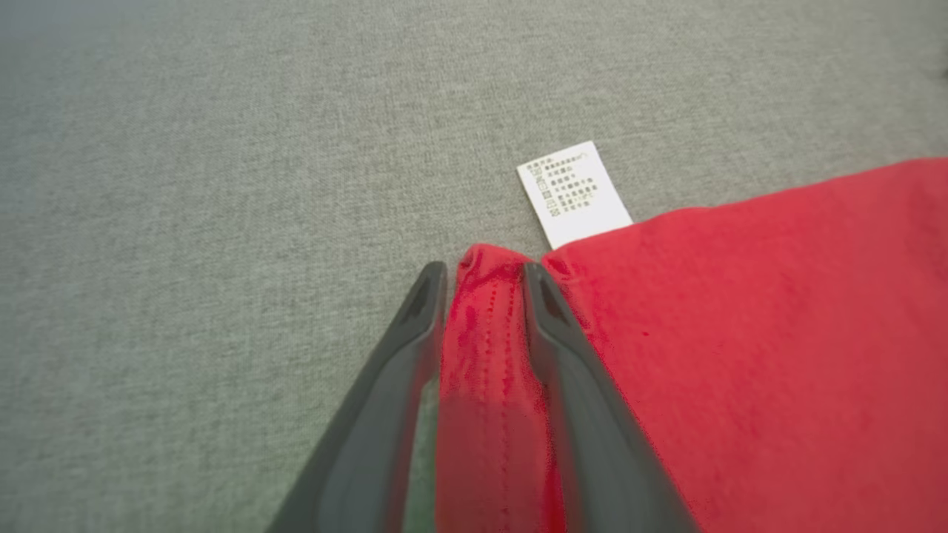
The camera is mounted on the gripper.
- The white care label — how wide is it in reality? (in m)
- 0.03 m
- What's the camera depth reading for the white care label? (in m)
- 0.11 m
